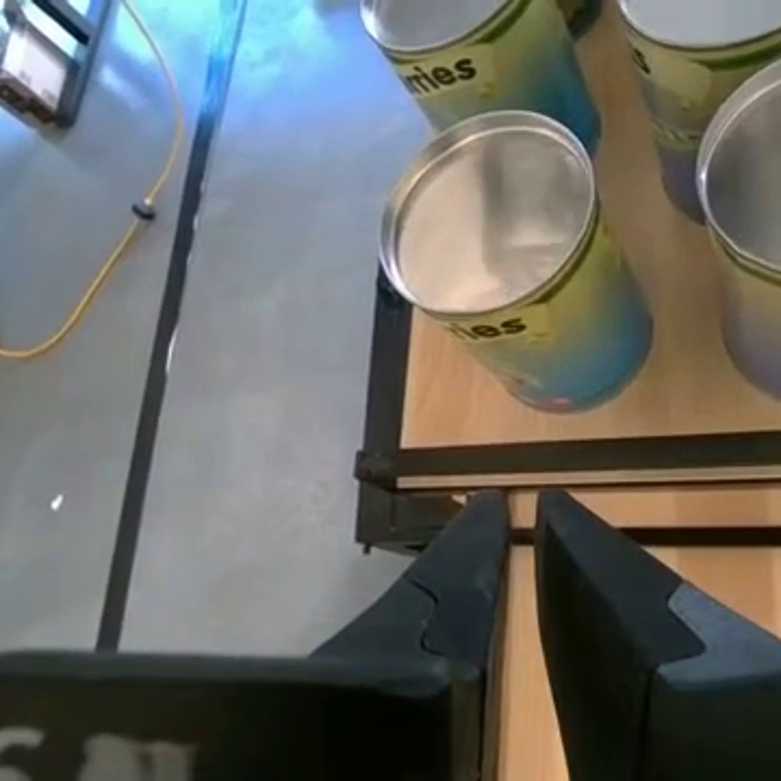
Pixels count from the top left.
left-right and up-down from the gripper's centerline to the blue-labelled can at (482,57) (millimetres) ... left by 0, up by 84
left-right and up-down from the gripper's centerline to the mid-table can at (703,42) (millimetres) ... right by 60, up by 83
